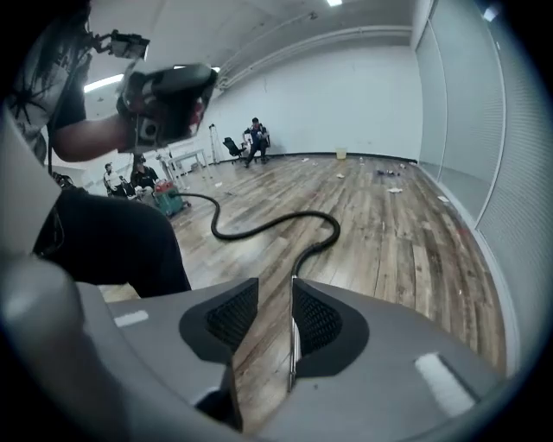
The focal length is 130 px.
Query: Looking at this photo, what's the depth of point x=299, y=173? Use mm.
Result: Around 1965 millimetres.
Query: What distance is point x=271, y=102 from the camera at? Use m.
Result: Around 2.971 metres.
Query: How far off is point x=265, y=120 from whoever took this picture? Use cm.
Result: The camera is 339.0 centimetres from point x=265, y=120.
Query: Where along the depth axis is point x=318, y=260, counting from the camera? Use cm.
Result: The camera is 62.0 centimetres from point x=318, y=260.
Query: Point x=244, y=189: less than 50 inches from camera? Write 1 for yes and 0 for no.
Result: 0
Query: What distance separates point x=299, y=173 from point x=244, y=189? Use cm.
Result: I'd say 87.3 centimetres.
